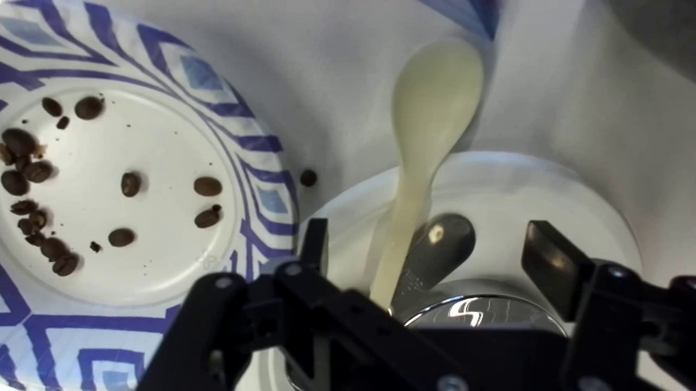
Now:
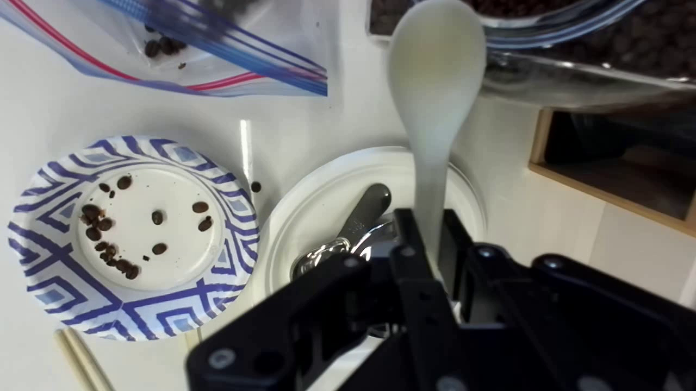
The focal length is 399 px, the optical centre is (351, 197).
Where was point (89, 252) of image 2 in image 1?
[1, 212]
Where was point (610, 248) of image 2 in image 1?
out of view
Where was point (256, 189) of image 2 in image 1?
[309, 181]
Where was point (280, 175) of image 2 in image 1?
[351, 167]
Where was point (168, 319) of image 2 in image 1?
[96, 366]
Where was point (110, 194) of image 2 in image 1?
[59, 122]
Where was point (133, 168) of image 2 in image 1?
[110, 86]
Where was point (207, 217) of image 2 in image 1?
[215, 206]
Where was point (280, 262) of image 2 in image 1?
hidden
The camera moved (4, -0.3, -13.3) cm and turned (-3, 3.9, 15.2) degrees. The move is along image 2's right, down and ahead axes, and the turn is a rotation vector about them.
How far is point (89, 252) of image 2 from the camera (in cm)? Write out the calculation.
Match in image 1: (1, 212)
Lens distortion: small
With the camera's turn undone = (1, 212) rotated by (3, -3.9, -15.2) degrees = (-32, 292)
Shift in x = -32 - 89 = -121 px
Pixels from centre = -32 - 351 = -383 px
Depth = (focal length × move right - pixels from centre × move ahead) / shift = (399 × 4 - (-383) × (-13.3)) / (-121) = (1596 - 5093.9) / (-121) = -3497.9 / (-121) = 28.9 cm
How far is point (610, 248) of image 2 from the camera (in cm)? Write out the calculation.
Match in image 1: out of view, so can't triangulate
Depth by eye ≈ 45.2 cm
